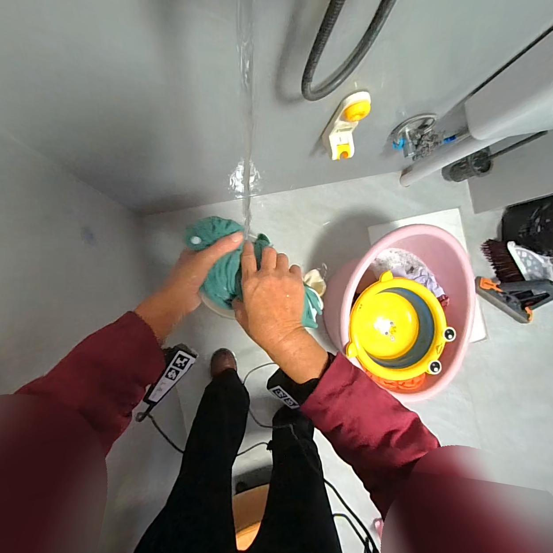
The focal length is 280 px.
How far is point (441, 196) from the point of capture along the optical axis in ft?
3.732

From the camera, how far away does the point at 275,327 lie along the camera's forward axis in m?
0.301

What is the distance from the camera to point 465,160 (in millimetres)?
1038

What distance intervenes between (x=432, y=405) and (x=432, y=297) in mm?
634

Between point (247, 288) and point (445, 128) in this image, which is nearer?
point (247, 288)

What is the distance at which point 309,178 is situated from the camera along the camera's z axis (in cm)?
102.4

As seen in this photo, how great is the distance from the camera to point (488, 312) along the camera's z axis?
1170 millimetres

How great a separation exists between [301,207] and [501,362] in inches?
42.32

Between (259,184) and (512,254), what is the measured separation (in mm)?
1039

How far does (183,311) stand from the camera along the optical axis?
0.350m

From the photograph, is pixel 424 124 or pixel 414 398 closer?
pixel 424 124

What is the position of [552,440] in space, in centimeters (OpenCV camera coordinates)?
(119.1, 70.7, 120.2)

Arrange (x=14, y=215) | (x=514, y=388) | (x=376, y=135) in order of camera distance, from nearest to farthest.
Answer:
(x=14, y=215)
(x=376, y=135)
(x=514, y=388)

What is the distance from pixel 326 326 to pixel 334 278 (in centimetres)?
19.4

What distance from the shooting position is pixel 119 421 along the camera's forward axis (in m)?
0.281

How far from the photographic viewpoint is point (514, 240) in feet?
3.582

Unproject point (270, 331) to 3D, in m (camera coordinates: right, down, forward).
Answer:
(-0.006, 0.059, 0.300)

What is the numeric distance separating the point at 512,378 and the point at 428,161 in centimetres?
98.2

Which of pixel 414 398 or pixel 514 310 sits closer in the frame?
pixel 414 398

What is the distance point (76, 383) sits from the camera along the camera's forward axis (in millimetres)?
251

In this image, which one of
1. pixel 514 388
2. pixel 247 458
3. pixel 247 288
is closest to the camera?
pixel 247 288

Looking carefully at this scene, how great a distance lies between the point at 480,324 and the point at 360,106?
1.098 m

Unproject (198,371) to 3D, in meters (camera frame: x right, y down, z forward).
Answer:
(-0.288, 0.352, 1.028)
